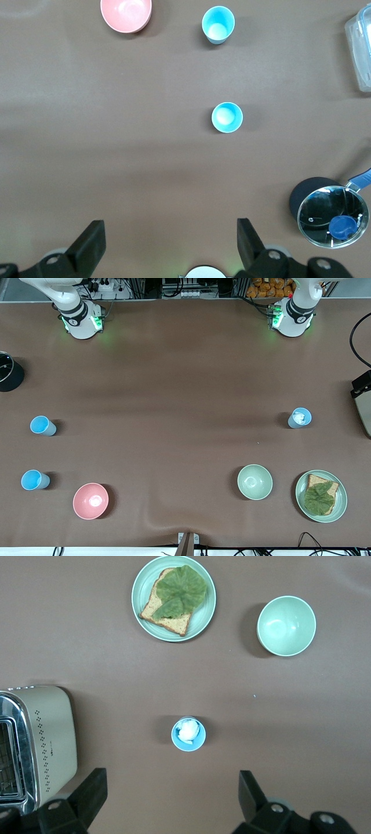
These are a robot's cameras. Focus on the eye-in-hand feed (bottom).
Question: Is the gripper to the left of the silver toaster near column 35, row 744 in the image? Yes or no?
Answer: no

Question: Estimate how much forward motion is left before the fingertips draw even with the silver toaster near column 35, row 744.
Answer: around 25.0 centimeters

